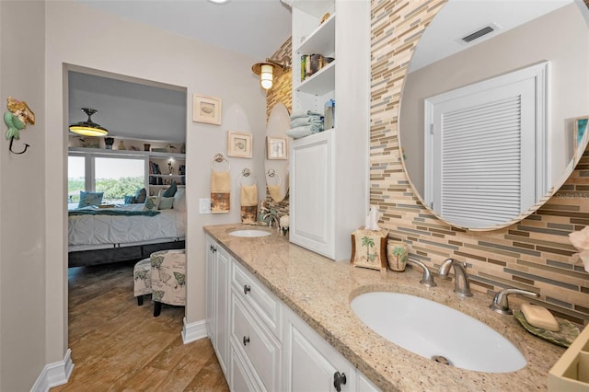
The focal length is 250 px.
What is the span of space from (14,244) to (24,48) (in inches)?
41.2

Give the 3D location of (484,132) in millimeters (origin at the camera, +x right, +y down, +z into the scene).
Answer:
(617, -208, 810)

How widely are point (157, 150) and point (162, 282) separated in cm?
560

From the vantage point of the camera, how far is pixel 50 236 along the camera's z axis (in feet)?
5.44

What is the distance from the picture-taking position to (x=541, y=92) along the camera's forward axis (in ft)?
2.26

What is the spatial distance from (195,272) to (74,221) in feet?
8.30

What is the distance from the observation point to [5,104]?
46.1 inches

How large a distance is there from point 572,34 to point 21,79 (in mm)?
2278

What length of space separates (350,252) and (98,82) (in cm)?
408

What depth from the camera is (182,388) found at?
1596 millimetres

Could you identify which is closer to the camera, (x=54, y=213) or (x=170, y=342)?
(x=54, y=213)

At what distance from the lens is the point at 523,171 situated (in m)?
0.73

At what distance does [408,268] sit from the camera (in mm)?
1112

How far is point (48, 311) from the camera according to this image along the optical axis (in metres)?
1.66

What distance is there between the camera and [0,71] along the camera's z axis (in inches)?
44.2

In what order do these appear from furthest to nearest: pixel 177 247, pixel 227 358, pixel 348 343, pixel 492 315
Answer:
pixel 177 247, pixel 227 358, pixel 492 315, pixel 348 343

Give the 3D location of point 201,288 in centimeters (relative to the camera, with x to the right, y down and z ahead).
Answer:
(-82, 81, 218)

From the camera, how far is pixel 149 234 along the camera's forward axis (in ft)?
12.5

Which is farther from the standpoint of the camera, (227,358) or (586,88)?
(227,358)

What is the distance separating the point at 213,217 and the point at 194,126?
31.9 inches

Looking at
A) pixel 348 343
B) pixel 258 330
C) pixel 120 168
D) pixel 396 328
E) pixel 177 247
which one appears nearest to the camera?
pixel 348 343

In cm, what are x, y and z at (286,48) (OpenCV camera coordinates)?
(-7, -129, 217)
